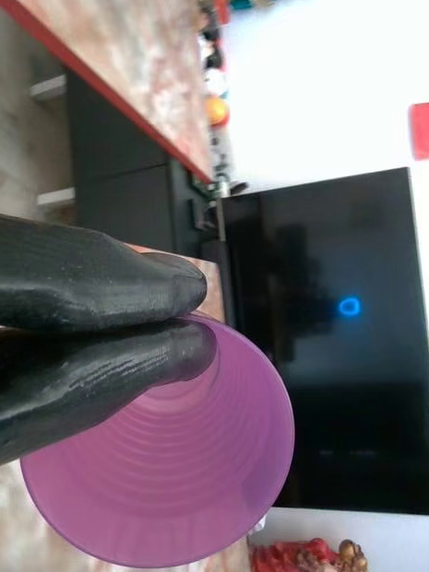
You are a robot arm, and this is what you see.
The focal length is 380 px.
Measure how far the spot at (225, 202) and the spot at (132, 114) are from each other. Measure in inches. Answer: 30.8
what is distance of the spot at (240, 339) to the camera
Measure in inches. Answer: 4.3
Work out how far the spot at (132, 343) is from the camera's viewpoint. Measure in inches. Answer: 2.7
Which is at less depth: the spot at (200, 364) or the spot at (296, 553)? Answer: spot at (200, 364)
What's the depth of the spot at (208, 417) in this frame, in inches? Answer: 6.1
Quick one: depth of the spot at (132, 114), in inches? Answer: 21.4
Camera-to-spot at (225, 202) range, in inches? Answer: 51.5
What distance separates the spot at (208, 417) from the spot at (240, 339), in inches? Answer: 2.4
